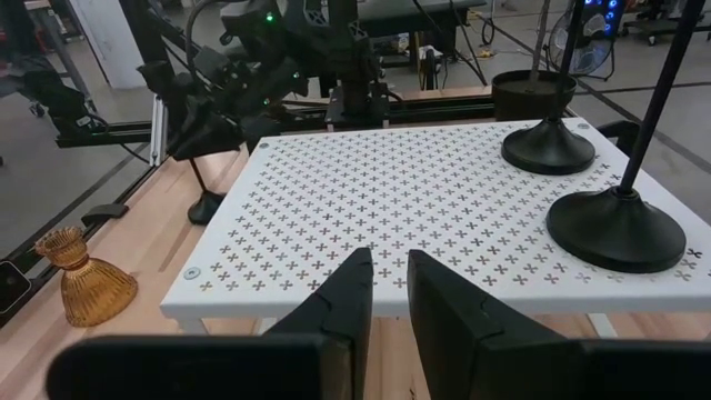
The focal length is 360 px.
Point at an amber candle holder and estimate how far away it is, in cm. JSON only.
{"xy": [100, 289], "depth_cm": 36.5}
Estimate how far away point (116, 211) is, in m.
0.52
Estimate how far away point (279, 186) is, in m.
0.29
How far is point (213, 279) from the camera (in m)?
0.21
